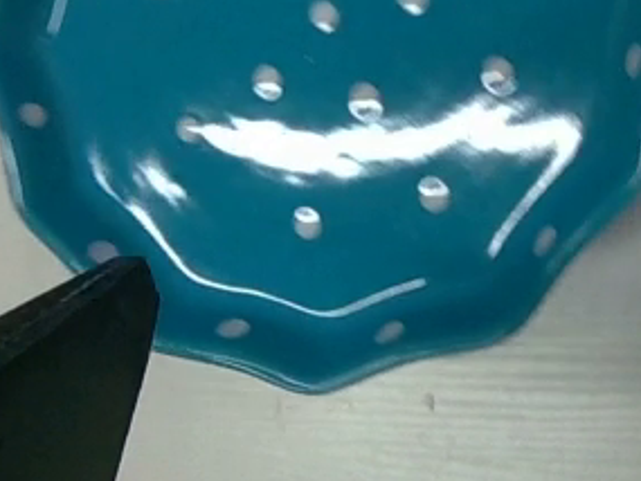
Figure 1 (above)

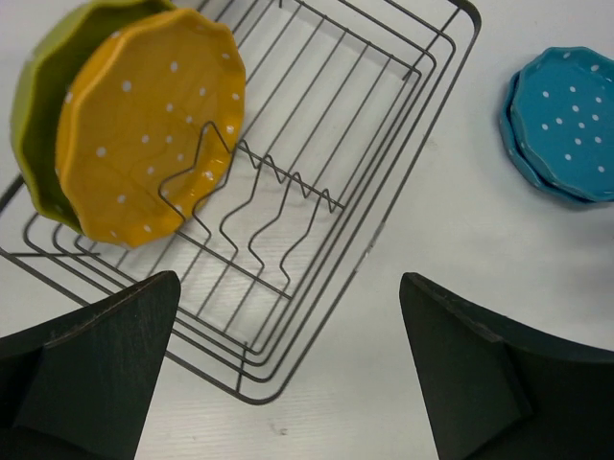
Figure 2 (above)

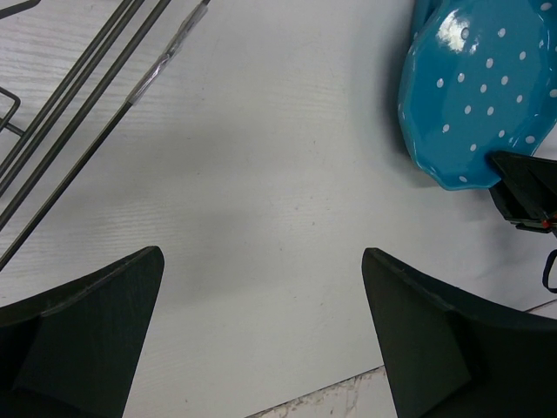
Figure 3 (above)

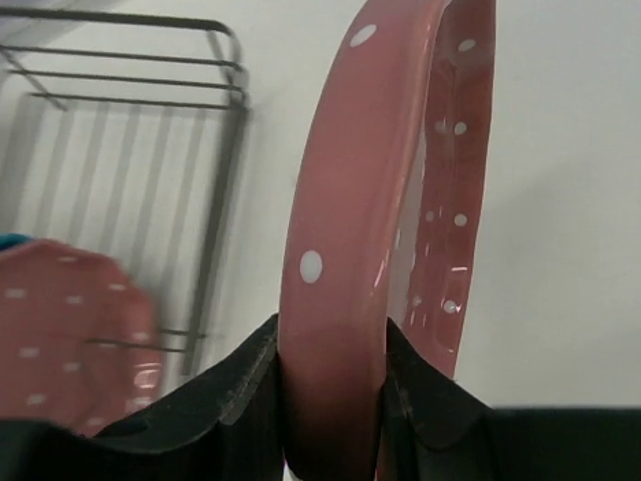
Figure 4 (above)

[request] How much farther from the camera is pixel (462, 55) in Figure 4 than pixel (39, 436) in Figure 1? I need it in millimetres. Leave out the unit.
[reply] 102
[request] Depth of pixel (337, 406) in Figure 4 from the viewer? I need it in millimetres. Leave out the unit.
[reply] 105
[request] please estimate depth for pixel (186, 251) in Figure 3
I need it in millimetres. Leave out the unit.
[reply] 263
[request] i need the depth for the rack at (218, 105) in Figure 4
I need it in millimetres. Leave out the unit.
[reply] 485
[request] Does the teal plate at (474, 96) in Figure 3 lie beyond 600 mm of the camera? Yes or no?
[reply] no
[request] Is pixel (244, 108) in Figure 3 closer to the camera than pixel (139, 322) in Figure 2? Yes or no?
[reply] no
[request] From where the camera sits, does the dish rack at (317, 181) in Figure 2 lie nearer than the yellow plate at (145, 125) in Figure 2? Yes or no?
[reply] no
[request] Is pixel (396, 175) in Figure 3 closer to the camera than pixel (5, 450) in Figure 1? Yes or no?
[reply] no
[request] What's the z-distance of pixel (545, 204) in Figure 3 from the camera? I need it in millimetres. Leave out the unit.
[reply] 333
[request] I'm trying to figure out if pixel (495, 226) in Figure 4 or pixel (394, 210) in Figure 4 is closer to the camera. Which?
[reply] pixel (394, 210) in Figure 4
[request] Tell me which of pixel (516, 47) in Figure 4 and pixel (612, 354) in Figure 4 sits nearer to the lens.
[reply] pixel (612, 354) in Figure 4
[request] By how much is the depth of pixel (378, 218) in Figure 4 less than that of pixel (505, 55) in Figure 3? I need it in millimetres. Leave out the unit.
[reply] 215
